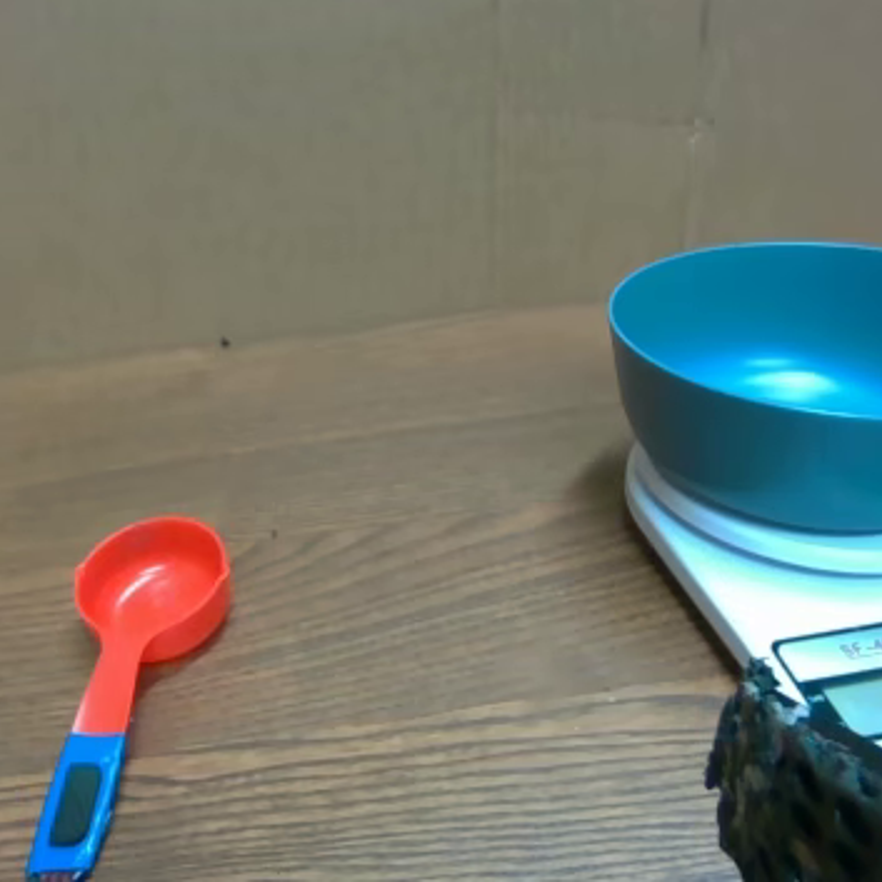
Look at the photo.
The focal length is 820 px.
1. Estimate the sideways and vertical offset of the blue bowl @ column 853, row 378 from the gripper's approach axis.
9.6 inches to the right, then 2.9 inches down.
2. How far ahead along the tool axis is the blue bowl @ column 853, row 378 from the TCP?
~11.3 inches.
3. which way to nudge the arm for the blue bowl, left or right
Right.
